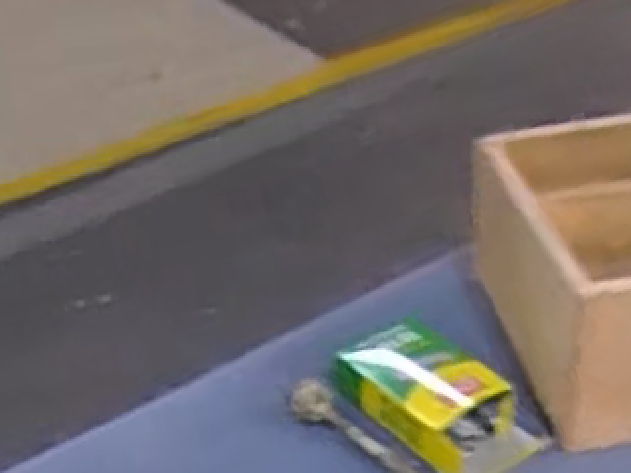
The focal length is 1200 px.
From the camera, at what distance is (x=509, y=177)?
0.885 metres

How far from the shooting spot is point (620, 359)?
31.01 inches

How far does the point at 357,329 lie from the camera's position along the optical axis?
0.930m

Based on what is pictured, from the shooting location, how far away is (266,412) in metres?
0.875

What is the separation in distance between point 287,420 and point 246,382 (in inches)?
1.69

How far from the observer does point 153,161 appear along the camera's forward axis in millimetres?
2698

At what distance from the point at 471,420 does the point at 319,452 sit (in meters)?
0.111

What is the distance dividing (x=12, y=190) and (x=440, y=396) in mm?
1926

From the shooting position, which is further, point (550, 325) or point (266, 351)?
point (266, 351)

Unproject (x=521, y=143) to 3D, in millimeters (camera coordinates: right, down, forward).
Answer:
(161, -73, 933)

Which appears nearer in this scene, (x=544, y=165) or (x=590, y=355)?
(x=590, y=355)

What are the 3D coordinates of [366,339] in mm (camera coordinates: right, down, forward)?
(38, 75, 893)

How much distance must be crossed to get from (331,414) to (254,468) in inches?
2.55

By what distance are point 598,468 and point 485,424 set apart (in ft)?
0.261

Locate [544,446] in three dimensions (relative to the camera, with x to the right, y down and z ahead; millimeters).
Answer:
(156, 142, 823)

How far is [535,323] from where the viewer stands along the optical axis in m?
0.830

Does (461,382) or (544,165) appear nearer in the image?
(461,382)

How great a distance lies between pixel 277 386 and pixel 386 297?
134 millimetres

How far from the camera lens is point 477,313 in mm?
955

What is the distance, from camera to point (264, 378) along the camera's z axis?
0.891m

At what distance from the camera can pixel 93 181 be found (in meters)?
2.654
